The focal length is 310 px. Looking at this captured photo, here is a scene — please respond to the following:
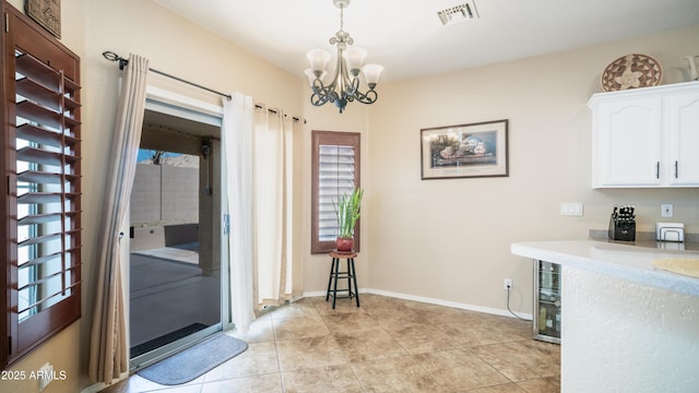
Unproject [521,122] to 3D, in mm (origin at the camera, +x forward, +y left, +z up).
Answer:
(3260, -1822, 781)

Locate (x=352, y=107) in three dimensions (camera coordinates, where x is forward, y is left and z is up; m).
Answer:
(3.97, -0.04, 1.15)

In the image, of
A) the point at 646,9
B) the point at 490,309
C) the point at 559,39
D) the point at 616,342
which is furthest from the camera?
the point at 490,309

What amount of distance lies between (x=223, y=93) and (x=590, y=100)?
3.37 m

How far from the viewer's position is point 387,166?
3.95 metres

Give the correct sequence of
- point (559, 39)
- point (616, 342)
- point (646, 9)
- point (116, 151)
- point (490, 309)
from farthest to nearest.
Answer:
point (490, 309) → point (559, 39) → point (646, 9) → point (116, 151) → point (616, 342)

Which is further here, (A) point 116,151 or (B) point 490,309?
(B) point 490,309

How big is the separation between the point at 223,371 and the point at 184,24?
8.96ft

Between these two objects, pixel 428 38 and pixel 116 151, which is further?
pixel 428 38

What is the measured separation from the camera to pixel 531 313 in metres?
3.20

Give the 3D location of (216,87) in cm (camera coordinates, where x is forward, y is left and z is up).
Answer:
(278, 120, 98)

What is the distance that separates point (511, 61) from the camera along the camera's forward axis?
330cm

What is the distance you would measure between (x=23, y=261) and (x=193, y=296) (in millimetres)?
2233

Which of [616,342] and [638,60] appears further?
[638,60]

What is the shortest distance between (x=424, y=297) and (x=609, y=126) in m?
2.51

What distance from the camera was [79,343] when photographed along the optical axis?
1897 mm

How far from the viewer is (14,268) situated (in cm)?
138

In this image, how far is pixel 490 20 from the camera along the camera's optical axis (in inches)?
100

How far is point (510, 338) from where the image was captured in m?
2.77

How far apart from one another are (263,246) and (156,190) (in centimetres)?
111

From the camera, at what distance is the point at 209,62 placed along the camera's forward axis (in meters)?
2.71

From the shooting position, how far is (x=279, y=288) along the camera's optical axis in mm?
3367

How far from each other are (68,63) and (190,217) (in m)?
1.65
